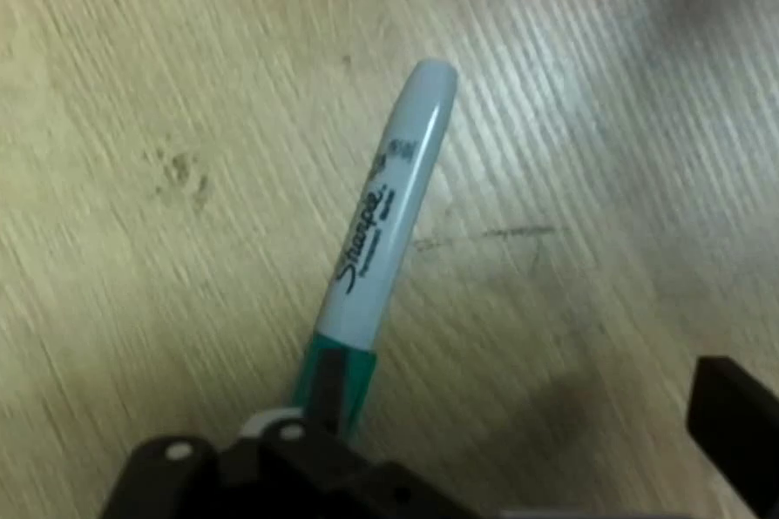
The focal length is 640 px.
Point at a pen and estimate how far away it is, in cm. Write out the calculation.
Location: (372, 251)
Endpoints: (348, 234), (403, 252)
Span in pixels = √((403 − 348)² + (252 − 234)²) = 58 px
Physical span ≈ 1.8 cm
Distance = focal length × physical span / span in pixels = 640 × 1.8 / 58 = 19.9 cm
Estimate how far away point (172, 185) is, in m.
0.200
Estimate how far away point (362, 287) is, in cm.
19.0
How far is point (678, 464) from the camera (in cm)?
20.1
